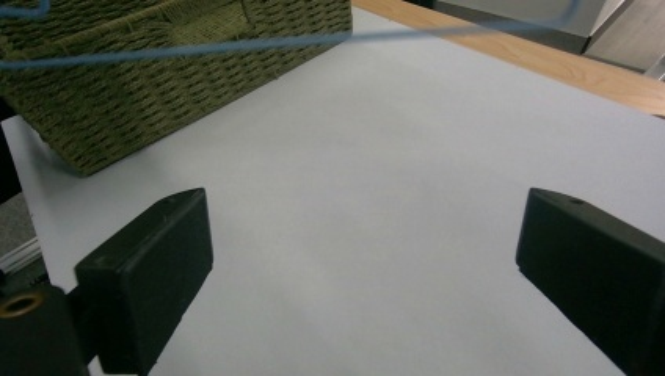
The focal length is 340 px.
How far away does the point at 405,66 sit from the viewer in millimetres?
418

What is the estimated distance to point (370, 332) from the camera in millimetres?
227

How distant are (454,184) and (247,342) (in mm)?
208

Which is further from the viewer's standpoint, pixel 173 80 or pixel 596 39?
pixel 596 39

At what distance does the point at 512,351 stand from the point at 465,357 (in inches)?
1.16

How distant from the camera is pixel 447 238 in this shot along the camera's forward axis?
26.4cm

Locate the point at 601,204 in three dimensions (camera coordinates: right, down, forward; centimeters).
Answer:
(21.4, 1.3, 26.9)

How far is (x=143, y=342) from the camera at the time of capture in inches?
2.50

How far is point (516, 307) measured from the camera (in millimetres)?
227

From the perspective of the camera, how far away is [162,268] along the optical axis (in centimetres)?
7.0

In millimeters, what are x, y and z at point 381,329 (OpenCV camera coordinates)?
(33, 95, 228)

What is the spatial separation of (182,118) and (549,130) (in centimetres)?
37.8

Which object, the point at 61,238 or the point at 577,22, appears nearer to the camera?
the point at 61,238

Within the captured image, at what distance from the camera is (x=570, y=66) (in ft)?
1.299

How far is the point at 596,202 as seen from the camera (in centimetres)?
27.1

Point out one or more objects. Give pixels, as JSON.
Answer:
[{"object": "hanger", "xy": [236, 46]}]

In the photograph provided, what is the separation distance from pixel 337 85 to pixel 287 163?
0.133 metres

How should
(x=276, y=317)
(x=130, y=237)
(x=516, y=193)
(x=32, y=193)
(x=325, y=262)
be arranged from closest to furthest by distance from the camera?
1. (x=130, y=237)
2. (x=276, y=317)
3. (x=325, y=262)
4. (x=516, y=193)
5. (x=32, y=193)
